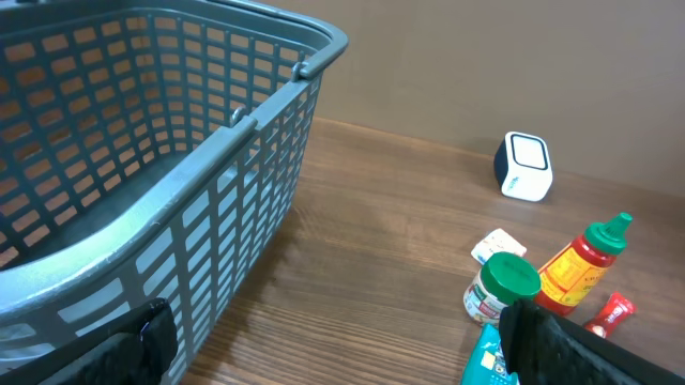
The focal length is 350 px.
Seen from the wrist camera, the jar lid @ (510,277) is offset from the fingertips by 201 millimetres right.
The camera's distance to the jar lid @ (510,277) comes out to 417 millimetres.
